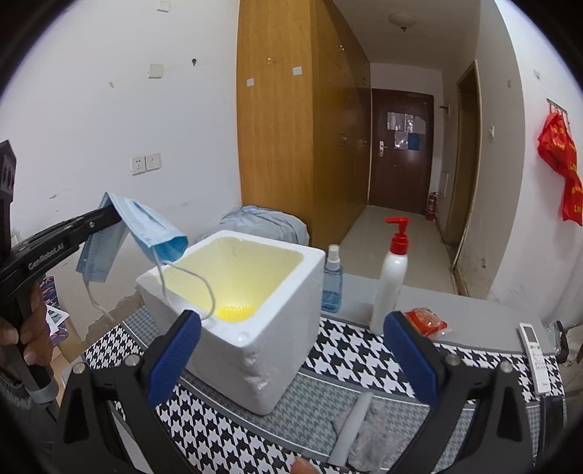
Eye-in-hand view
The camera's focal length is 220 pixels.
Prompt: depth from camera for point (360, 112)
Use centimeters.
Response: 231.3 cm.

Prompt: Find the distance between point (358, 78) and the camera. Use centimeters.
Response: 203.0 cm.

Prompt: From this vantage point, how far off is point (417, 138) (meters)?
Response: 2.828 m.

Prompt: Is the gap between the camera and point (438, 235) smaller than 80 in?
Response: No.

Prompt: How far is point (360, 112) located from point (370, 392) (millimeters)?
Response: 2903 mm.

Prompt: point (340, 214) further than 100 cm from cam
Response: Yes.

